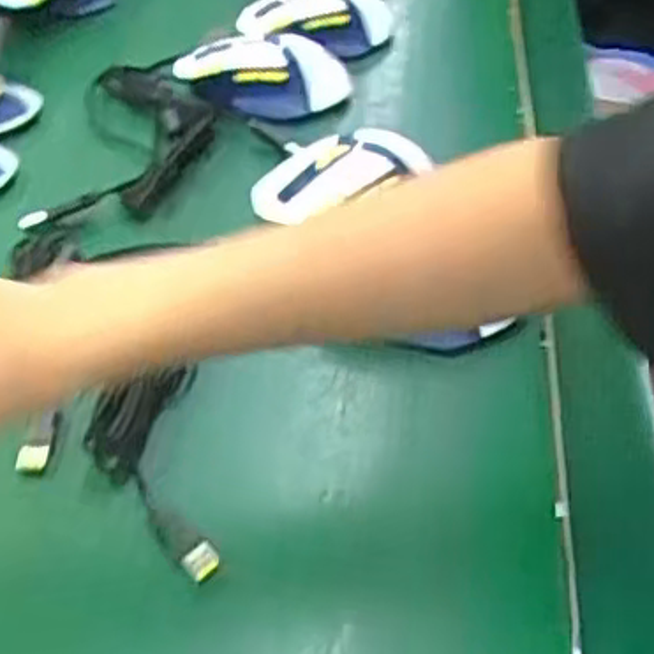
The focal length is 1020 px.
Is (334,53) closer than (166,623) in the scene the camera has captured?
No

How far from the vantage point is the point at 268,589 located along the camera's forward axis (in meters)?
0.493

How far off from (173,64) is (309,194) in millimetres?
182

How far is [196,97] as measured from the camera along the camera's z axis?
2.309 ft

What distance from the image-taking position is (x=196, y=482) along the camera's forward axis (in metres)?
0.484

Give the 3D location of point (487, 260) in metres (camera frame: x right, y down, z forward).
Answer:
(0.065, -0.027, 0.412)

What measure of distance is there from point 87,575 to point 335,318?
18.0 centimetres

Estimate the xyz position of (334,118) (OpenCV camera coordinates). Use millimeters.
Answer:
(5, -144, 705)

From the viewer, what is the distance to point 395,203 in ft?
1.320

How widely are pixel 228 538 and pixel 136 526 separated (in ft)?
0.141

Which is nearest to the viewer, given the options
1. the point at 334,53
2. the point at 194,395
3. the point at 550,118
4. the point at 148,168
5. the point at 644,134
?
the point at 644,134

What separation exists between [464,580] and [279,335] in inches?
6.24

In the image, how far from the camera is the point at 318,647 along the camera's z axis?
0.497 meters

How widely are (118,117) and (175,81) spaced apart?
0.151 feet

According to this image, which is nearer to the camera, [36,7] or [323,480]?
[323,480]

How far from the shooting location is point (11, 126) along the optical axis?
688 mm

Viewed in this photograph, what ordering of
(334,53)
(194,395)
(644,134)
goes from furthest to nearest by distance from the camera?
(334,53) → (194,395) → (644,134)

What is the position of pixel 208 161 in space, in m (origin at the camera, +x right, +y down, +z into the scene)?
(-0.077, -0.109, 0.676)

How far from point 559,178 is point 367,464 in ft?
0.572

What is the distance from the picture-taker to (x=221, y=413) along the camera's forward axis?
487mm

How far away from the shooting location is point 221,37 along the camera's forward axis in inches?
28.74

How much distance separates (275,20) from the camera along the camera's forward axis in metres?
0.769

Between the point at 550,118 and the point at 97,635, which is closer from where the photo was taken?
the point at 97,635
